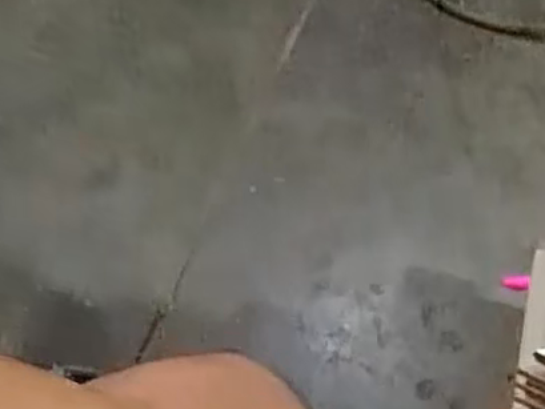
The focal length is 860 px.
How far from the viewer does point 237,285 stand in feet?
2.907

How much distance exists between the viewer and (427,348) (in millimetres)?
759

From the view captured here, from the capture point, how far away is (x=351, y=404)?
2.514 ft

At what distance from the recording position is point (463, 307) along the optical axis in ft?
2.503

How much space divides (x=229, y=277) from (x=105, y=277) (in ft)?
0.393

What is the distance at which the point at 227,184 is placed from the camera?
89.6 centimetres

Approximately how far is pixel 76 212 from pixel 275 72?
0.239m

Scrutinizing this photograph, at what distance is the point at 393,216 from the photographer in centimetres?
88.1

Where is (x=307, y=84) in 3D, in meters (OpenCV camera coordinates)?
(0.040, -0.123, 0.928)

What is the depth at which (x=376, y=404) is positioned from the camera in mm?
762

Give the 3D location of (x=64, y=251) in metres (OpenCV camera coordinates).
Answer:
(-0.196, 0.049, 0.901)

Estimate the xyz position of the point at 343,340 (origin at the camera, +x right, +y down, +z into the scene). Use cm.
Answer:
(6.5, 12.4, 78.5)

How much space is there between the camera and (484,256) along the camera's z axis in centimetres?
86.8

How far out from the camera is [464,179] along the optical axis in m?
0.884
